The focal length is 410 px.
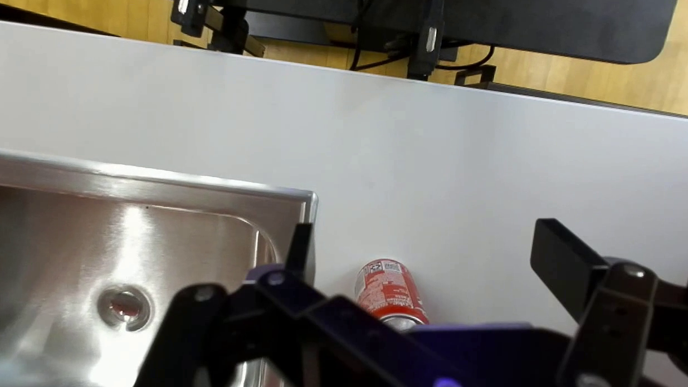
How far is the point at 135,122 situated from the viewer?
1.253 feet

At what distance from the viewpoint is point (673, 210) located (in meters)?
0.383

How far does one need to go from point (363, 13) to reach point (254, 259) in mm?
265

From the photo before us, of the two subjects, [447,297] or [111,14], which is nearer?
[447,297]

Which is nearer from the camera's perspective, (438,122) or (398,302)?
(398,302)

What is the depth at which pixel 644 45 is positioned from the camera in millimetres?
360

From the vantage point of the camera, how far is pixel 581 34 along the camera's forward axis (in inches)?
14.20

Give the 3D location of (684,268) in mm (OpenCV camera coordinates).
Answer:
(328, 72, 393)

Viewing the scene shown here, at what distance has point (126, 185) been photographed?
1.252 feet

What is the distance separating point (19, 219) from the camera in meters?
0.465

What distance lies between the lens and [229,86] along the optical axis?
0.374 meters

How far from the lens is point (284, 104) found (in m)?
0.374

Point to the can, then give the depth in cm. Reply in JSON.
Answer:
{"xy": [389, 289], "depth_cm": 31.2}

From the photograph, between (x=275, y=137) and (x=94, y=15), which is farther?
(x=94, y=15)

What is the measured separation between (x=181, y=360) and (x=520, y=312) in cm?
38.0

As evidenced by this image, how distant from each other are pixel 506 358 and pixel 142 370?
76mm

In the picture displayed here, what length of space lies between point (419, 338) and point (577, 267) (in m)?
0.068

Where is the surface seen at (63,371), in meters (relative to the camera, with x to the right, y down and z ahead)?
(-0.348, 0.222, 0.508)
